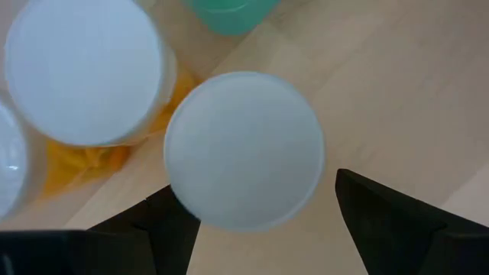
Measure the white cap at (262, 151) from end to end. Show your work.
Physical span ≈ 4.6 cm
Endpoints: (163, 151), (324, 151)
Span in the image = 324 − 163 = 161 px
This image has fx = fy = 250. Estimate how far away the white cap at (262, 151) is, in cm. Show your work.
Depth = focal length × physical span ÷ span in the image = 250 × 4.6 ÷ 161 = 7.1 cm
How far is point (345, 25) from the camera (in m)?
0.14
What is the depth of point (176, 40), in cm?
13.3
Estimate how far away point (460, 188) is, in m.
0.14
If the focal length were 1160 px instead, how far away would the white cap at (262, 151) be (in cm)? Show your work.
Depth = focal length × physical span ÷ span in the image = 1160 × 4.6 ÷ 161 = 33.1 cm
